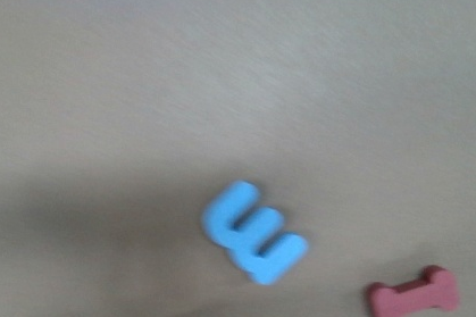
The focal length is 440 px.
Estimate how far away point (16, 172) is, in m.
0.163
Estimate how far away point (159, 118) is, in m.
0.162
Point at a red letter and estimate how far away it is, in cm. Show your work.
Pixel: (411, 294)
Edge pixels: (369, 309), (456, 283)
Apparent size = √((456 − 369)² + (309 − 283)²) = 91 px
Actual size ≈ 3.4 cm
Distance from the camera = focal length × actual size / apparent size = 440 × 3.4 / 91 = 16.4 cm
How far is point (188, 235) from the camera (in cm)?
16.8
